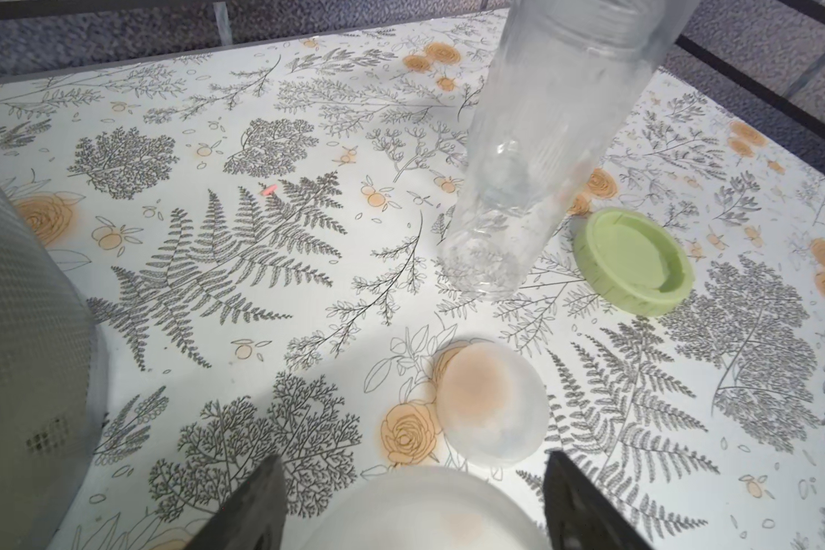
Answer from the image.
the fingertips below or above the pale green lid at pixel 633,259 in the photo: Below.
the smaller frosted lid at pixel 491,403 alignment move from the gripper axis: 4 cm to the right and 6 cm down.
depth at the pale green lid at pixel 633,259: 27 cm.
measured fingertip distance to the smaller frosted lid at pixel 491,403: 10 cm.
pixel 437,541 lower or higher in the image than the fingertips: Lower.
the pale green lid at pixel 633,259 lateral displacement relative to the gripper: 16 cm to the right.
